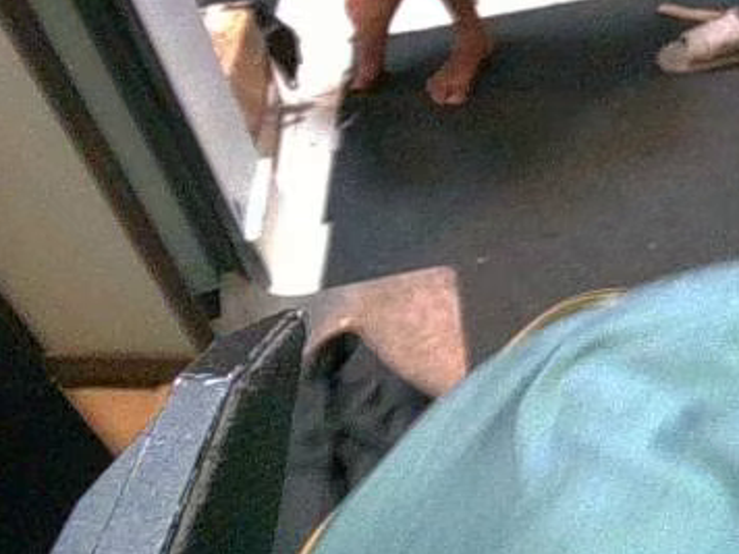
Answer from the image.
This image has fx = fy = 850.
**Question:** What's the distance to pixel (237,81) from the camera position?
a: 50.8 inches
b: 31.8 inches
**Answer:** a

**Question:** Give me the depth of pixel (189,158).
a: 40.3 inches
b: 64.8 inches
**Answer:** a

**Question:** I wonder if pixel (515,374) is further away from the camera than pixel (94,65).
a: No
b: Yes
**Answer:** a

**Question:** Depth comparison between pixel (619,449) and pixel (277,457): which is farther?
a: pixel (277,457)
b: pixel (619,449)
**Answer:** b

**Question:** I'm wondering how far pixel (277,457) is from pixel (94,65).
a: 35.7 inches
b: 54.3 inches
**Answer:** a

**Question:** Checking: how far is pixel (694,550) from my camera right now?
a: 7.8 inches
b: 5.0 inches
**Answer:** a

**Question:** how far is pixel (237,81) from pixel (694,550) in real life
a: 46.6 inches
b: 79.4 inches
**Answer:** a

